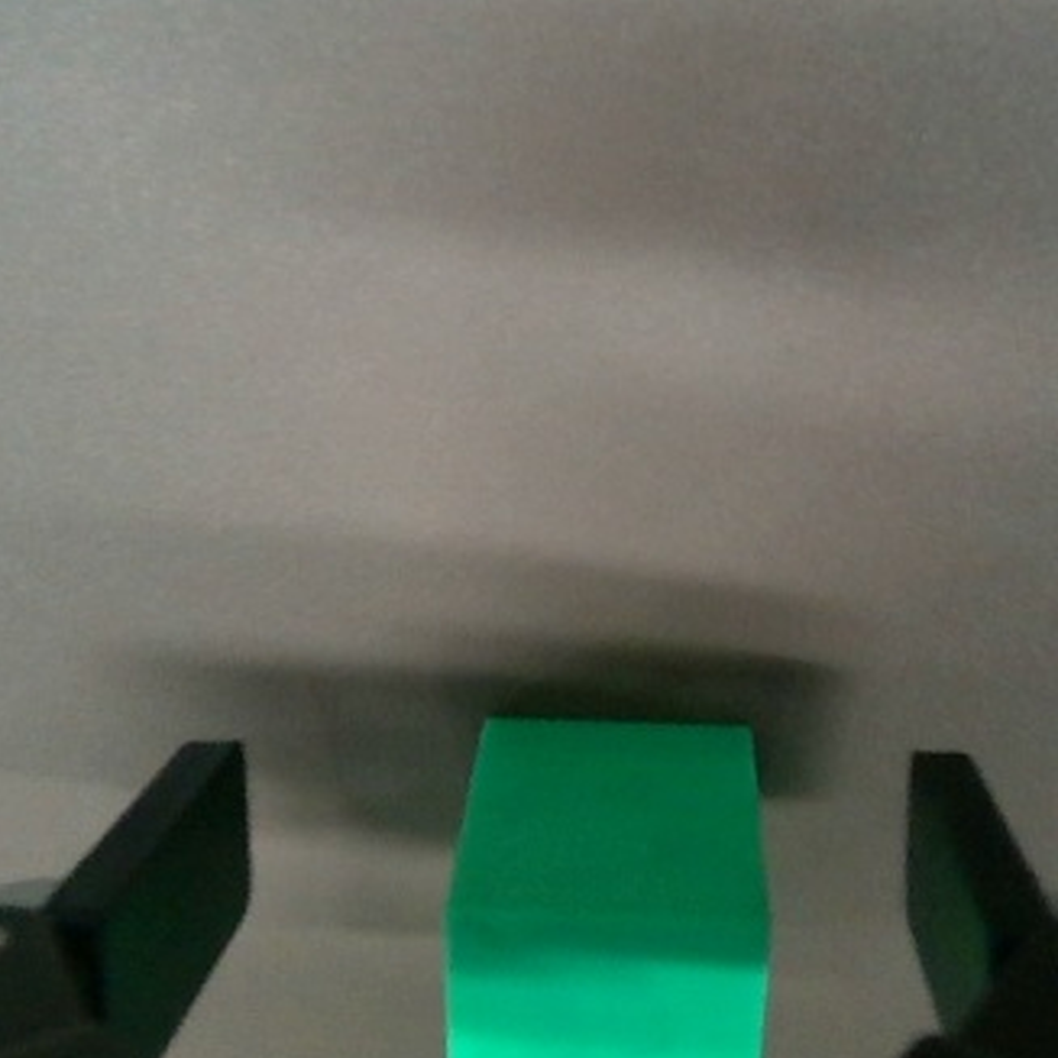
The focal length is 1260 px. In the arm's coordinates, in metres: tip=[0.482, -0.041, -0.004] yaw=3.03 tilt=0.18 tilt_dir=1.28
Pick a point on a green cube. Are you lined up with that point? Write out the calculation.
Green cube: at (606, 917)
Spot straight below the gripper: (577, 840)
Offset right in the picture ~ 0.007 m
Offset up in the picture ~ 0.016 m (measured in the arm's xy plane; from this camera angle, the point appears below the landing spot)
Picture right, in the arm's axes = (cos(yaw), sin(yaw)) = (cos(3.03), sin(3.03)) = (-0.994, 0.111)
Picture up, in the arm's axes = (-sin(yaw), cos(yaw)) = (-0.111, -0.994)
Move = offset right * picture right + offset up * picture up = 0.007 * (-0.994, 0.111) + 0.016 * (-0.111, -0.994) = (-0.009, -0.015) m
Goal = tip + move = (0.482, -0.041) + (-0.009, -0.015) = (0.473, -0.056) m
Length of the move = sqrt((-0.009)**2 + (-0.015)**2) = 0.017 m
Lined up (within 0.02 m)? 0.017 < 0.02, so yes
